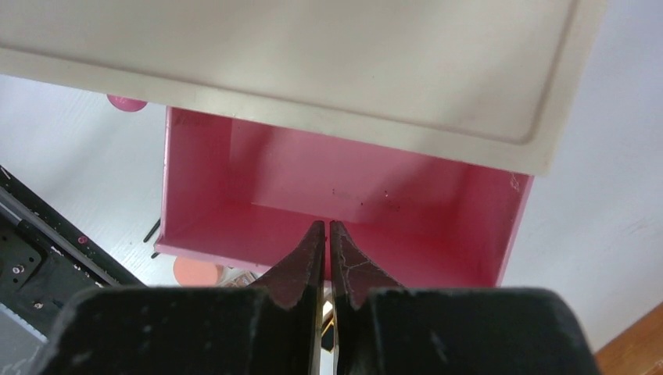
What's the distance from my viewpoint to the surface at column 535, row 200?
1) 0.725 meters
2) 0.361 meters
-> 2
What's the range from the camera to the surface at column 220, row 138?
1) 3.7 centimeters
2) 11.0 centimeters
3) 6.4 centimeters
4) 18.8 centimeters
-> 4
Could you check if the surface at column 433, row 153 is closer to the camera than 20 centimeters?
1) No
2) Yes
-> 2
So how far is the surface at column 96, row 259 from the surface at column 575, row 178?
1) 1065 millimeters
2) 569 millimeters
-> 2
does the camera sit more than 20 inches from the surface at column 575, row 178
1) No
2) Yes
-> 1
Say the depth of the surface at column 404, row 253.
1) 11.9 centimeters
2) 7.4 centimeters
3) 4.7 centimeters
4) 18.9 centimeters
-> 4
